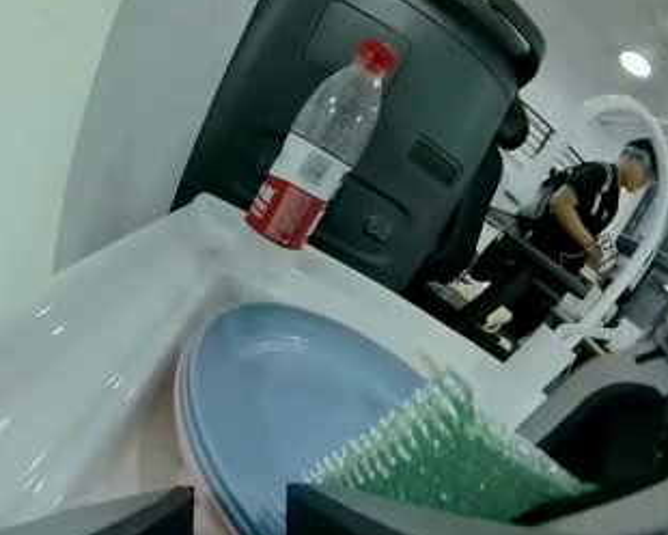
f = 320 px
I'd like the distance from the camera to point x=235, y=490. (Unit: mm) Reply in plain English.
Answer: Approximately 97 millimeters.
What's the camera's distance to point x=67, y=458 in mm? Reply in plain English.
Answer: Estimated at 74 millimeters.
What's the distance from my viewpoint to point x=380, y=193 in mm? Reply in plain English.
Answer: Roughly 618 millimeters from the viewpoint.
